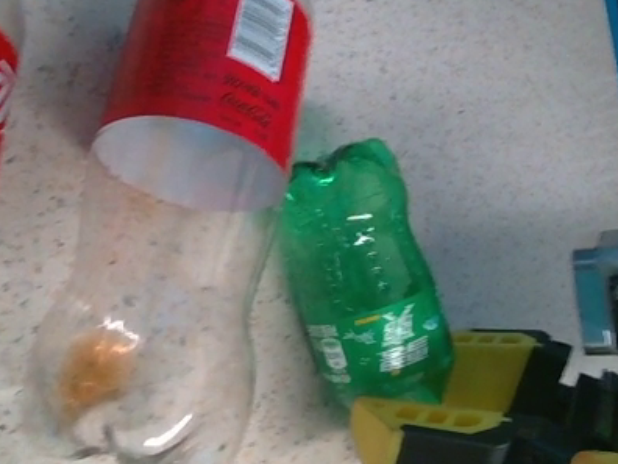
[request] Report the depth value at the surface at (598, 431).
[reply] 22.1 cm
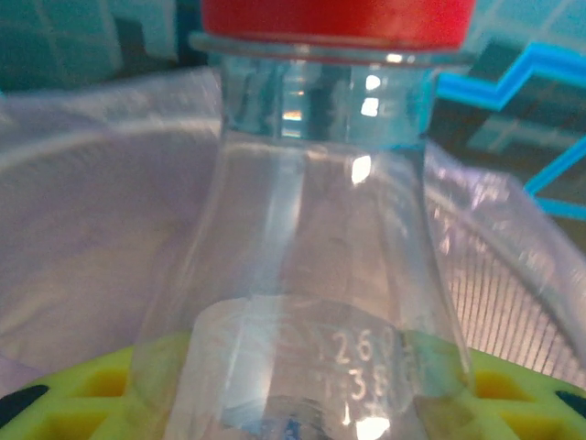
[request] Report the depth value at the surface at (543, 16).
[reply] 21.1 cm
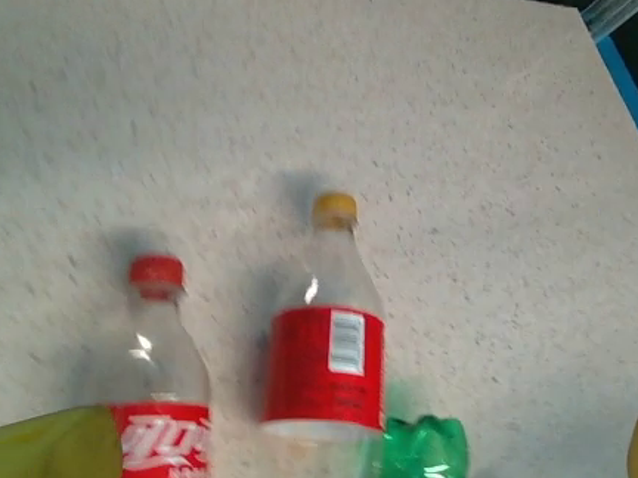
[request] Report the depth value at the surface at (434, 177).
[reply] 50.2 cm
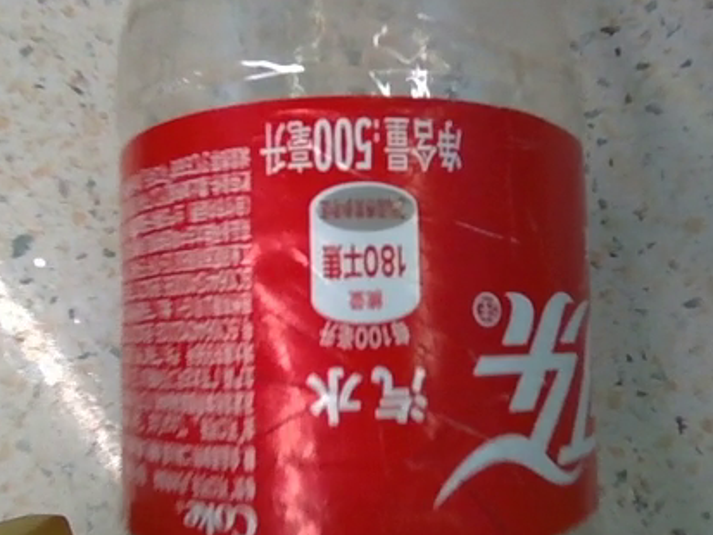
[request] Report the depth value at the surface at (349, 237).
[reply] 6.6 cm
